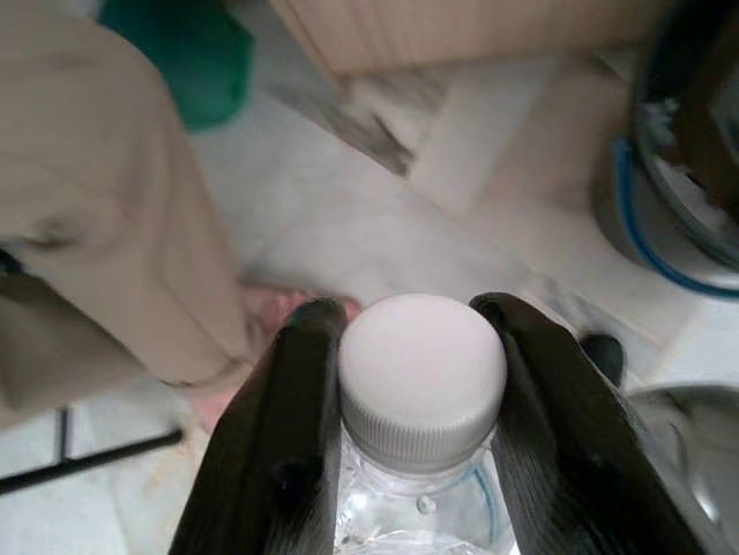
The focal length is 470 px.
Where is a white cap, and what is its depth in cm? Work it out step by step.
Position in the image: (422, 361)
Edge pixels: (422, 295), (422, 472)
Span in pixels = 472 - 295 = 177 px
Actual span ~ 3.1 cm
Distance from the camera = focal length * actual span / span in pixels = 470 * 3.1 / 177 = 8.2 cm
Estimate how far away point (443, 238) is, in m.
0.694
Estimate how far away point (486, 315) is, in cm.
9.0
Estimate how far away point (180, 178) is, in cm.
33.0
